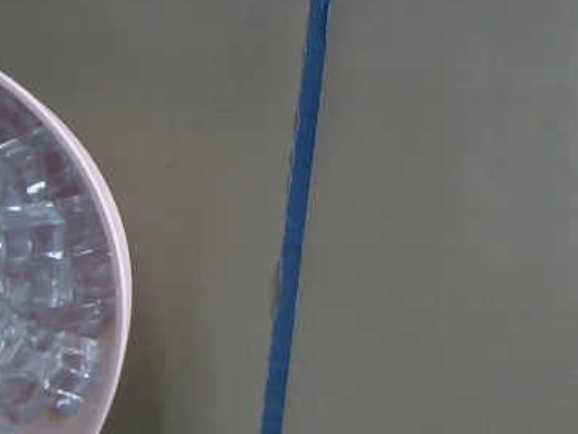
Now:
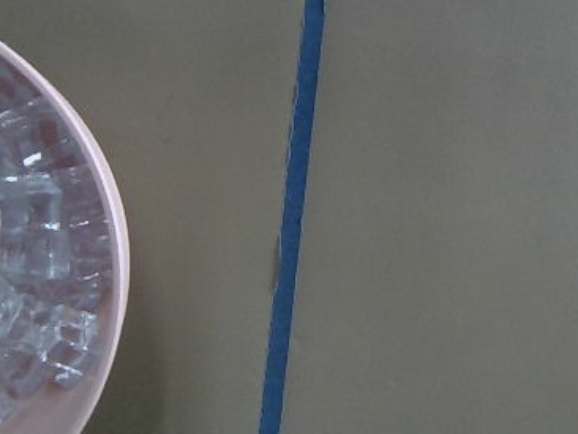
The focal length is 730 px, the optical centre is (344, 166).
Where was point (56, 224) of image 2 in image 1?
[59, 253]
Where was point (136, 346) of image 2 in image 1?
[137, 370]
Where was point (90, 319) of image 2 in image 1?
[92, 345]
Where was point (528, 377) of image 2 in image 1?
[526, 403]
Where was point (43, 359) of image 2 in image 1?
[45, 385]
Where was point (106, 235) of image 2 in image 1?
[108, 264]
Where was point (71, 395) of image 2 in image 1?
[73, 421]
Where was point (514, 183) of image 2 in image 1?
[513, 211]
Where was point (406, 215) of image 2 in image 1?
[406, 241]
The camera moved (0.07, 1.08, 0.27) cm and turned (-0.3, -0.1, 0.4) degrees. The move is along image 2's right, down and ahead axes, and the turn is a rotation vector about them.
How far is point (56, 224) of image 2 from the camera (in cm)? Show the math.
Match in image 1: (59, 253)
Lens distortion: small
With the camera's turn undone = (59, 253) rotated by (0.3, 0.1, -0.4) degrees = (61, 251)
Disparity in y = 251 - 224 = 27 px
Pixels from centre = 251 - 166 = 85 px
Depth = (focal length * move down - pixels from centre * move ahead) / disparity = (730 * 1.08 - 85 * 0.27) / 27 = (788.4 - 22.95) / 27 = 765.45 / 27 = 28.4 cm
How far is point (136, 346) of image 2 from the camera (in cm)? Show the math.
Match in image 1: (137, 370)
Lens distortion: small
With the camera's turn undone = (137, 370) rotated by (0.3, 0.1, -0.4) degrees = (140, 367)
Disparity in y = 367 - 346 = 21 px
Pixels from centre = 367 - 166 = 201 px
Depth = (focal length * move down - pixels from centre * move ahead) / disparity = (730 * 1.08 - 201 * 0.27) / 21 = (788.4 - 54.27) / 21 = 734.13 / 21 = 35.0 cm
